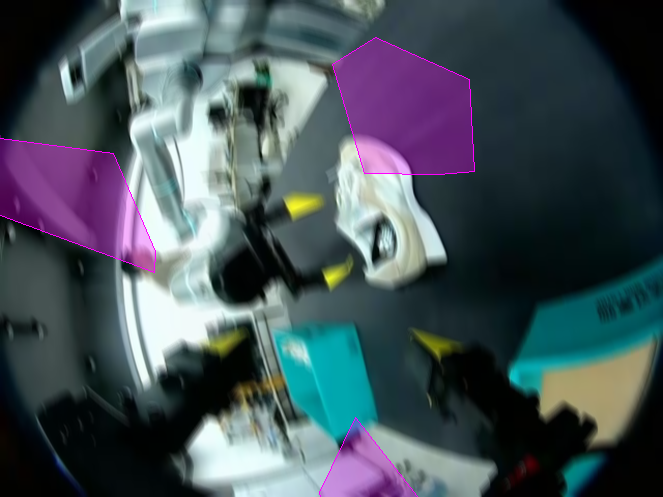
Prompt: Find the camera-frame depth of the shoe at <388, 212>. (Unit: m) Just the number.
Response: 0.292

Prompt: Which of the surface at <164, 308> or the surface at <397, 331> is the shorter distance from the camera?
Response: surface at <397, 331>

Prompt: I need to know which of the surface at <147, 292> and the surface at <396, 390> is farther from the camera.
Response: surface at <147, 292>

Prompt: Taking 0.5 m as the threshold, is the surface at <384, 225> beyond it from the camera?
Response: Nope

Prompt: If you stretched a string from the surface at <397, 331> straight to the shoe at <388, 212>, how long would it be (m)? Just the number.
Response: 0.245

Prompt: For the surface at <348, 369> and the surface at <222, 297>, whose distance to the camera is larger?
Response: surface at <348, 369>

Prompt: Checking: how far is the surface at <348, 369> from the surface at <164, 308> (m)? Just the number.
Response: 3.178

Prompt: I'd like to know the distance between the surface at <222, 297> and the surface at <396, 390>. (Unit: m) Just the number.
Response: 0.418

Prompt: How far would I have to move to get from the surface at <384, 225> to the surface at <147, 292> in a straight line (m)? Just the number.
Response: 3.501

